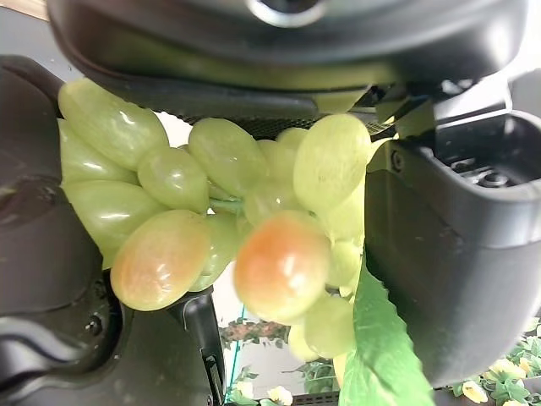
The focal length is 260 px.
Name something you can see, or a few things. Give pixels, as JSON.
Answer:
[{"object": "grapes", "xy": [279, 262]}]

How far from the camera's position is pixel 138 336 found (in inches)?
3.52

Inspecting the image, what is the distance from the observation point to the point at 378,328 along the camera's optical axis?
69 mm

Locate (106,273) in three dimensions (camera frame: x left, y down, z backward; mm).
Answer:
(60, 21, -86)

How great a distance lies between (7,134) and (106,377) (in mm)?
76

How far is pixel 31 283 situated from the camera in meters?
0.067

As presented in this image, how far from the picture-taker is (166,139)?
0.287ft

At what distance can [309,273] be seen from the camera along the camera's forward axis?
0.074m

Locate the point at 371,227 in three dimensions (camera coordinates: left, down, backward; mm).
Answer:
(-26, 5, -74)

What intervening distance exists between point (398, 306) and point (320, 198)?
38 millimetres

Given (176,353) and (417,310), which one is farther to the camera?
(176,353)

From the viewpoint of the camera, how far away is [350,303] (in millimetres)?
82

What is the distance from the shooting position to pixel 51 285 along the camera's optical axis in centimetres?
7.1

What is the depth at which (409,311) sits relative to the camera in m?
0.068

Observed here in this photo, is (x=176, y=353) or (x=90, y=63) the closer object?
(x=90, y=63)

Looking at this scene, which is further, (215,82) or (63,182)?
(63,182)

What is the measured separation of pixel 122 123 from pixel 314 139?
57mm

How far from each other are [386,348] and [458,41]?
0.068 metres
